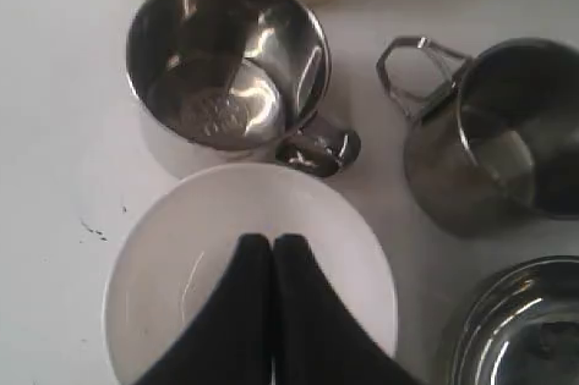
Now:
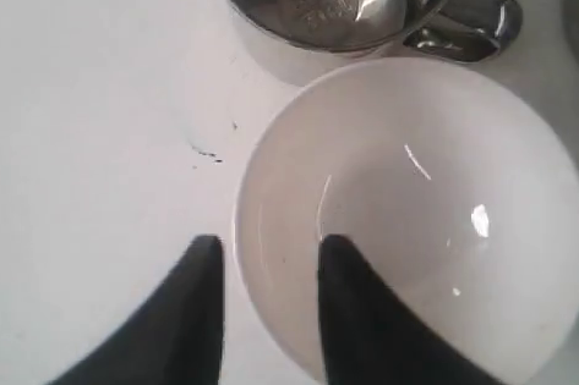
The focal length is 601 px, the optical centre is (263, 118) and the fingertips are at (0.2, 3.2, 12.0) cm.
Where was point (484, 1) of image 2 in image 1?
[334, 130]
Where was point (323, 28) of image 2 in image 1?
[215, 136]
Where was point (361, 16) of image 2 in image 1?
[248, 132]
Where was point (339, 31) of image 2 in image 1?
[228, 141]
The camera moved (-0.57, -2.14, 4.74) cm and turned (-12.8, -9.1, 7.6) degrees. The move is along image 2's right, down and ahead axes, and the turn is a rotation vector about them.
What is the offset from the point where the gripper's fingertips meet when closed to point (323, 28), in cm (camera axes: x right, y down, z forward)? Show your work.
Match in image 1: (215, 136)
Lens distortion: small
With the camera's turn undone = (215, 136) rotated by (12.8, 9.1, -7.6) degrees = (305, 0)
Disparity in y = 0 - 28 = -28 px
Pixels from centre = 0 - 118 = -118 px
Depth = (focal length · move down - pixels from centre · move ahead) / disparity = (601 · (-2.14) - (-118) · 4.74) / (-28) = (-1286.14 - (-559.32)) / (-28) = -726.82 / (-28) = 26.0 cm
Right of the camera = (x - centre x) · depth / focal length = (323 - 263) · 26.0 / 601 = 2.6 cm
Down from the camera = (y - centre y) · depth / focal length = (28 - 118) · 26.0 / 601 = -3.9 cm
Offset = (right, down, depth) - fingertips = (2.6, -3.9, 26.0) - (0.2, 3.2, 12.0) = (2.4, -7.1, 14.0) cm
Between the fingers? no
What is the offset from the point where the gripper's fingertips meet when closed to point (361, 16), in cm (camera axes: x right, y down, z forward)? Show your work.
Match in image 1: (248, 132)
Lens distortion: small
With the camera's turn undone = (248, 132) rotated by (12.8, 9.1, -7.6) degrees = (338, -9)
Disparity in y = -9 - 16 = -25 px
Pixels from centre = -9 - 118 = -127 px
Depth = (focal length · move down - pixels from centre · move ahead) / disparity = (601 · (-2.14) - (-127) · 4.74) / (-25) = (-1286.14 - (-601.98)) / (-25) = -684.16 / (-25) = 27.4 cm
Right of the camera = (x - centre x) · depth / focal length = (361 - 263) · 27.4 / 601 = 4.5 cm
Down from the camera = (y - centre y) · depth / focal length = (16 - 118) · 27.4 / 601 = -4.7 cm
Offset = (right, down, depth) - fingertips = (4.5, -4.7, 27.4) - (0.2, 3.2, 12.0) = (4.3, -7.9, 15.4) cm
Between the fingers? no
